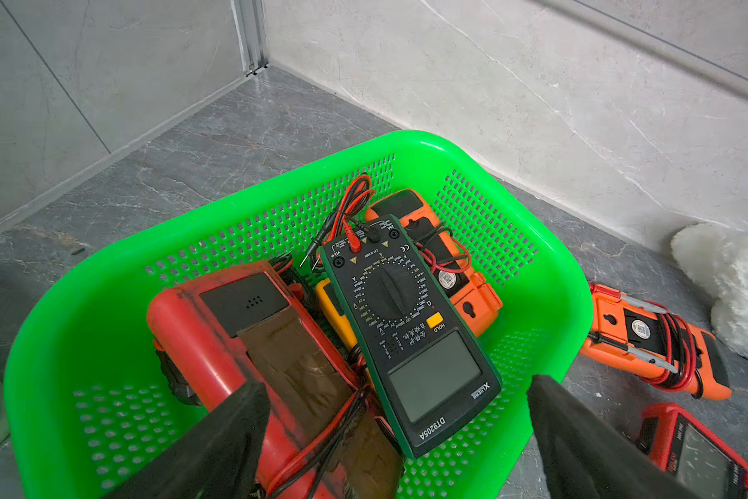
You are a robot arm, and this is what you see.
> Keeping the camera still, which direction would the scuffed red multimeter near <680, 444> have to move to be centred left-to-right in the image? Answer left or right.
left
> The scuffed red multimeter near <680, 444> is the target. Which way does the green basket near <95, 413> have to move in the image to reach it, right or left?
right
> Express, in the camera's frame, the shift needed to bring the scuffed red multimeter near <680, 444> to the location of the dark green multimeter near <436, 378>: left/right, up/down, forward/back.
left by 216 mm, up by 70 mm and back by 35 mm
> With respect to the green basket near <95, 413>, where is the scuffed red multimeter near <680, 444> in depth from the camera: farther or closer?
farther
